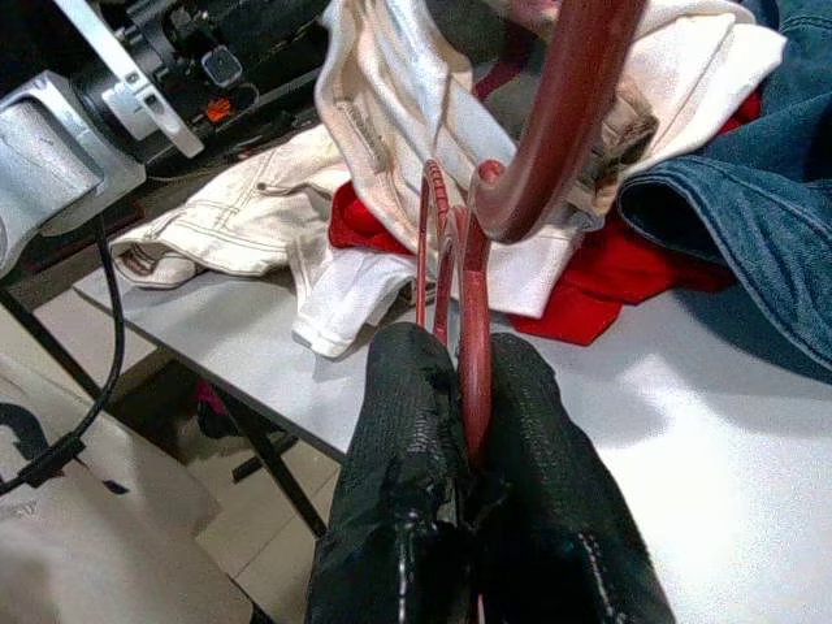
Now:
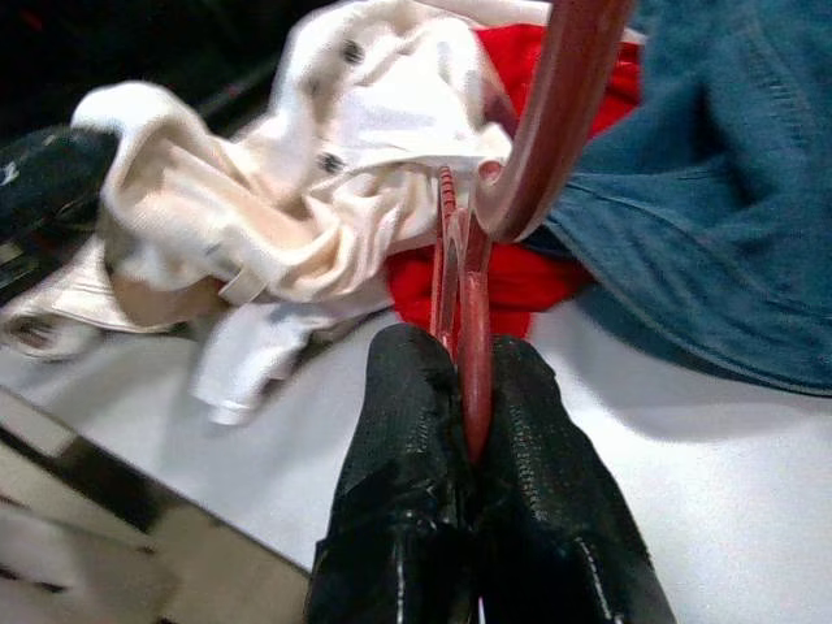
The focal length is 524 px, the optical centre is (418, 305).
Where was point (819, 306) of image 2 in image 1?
out of view
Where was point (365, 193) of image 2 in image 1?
hidden
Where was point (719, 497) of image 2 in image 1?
[803, 473]
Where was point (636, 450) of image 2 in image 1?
[723, 426]
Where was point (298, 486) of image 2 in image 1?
hidden
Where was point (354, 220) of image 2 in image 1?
hidden
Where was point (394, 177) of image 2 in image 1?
hidden
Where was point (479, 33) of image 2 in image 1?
hidden
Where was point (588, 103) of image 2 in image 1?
on the gripper
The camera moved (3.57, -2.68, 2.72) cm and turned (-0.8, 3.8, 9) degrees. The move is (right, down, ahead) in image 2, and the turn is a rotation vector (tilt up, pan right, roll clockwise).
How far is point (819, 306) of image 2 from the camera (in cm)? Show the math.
Same point in image 1: out of view, so can't triangulate
Depth ≈ 18.9 cm
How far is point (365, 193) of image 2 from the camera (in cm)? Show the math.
Same point in image 1: hidden, so can't triangulate
Depth ≈ 27.7 cm
